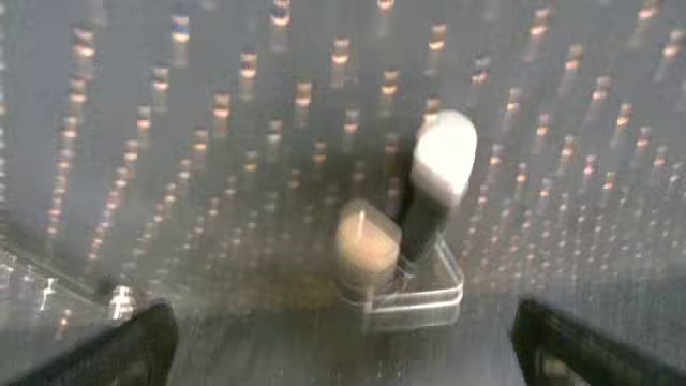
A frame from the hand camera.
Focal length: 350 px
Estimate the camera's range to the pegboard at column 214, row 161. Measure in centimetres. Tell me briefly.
12.2 cm or so.
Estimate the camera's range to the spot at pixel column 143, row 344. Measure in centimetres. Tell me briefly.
8.5 cm or so.
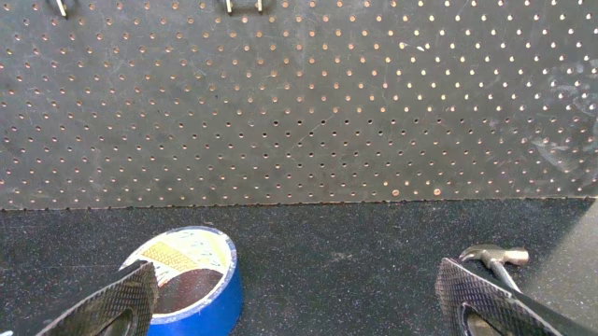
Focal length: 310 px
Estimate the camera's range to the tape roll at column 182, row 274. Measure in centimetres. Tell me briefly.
28.5 cm or so.
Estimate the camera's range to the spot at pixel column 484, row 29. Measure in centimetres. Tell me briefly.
29.8 cm or so.
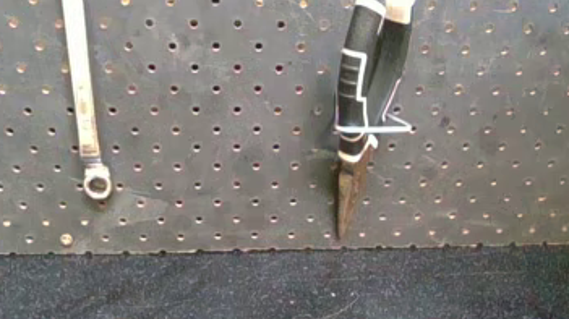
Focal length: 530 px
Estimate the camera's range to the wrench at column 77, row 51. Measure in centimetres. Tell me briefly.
30.7 cm or so.
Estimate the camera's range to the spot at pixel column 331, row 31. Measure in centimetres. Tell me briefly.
32.8 cm or so.
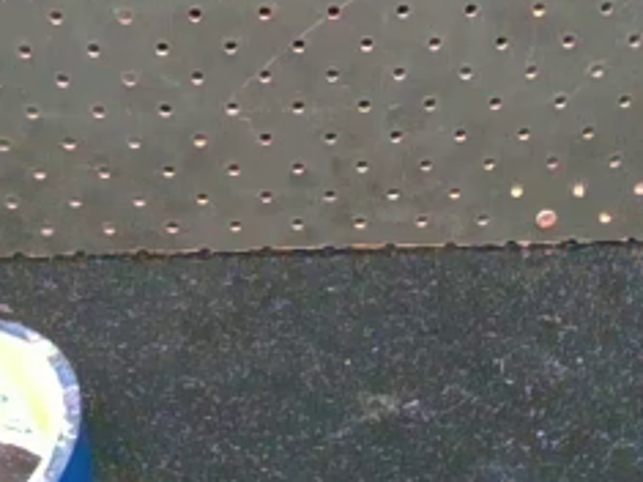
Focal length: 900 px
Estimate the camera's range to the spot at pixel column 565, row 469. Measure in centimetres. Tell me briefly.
29.3 cm or so.
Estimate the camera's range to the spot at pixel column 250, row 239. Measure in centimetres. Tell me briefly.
37.5 cm or so.
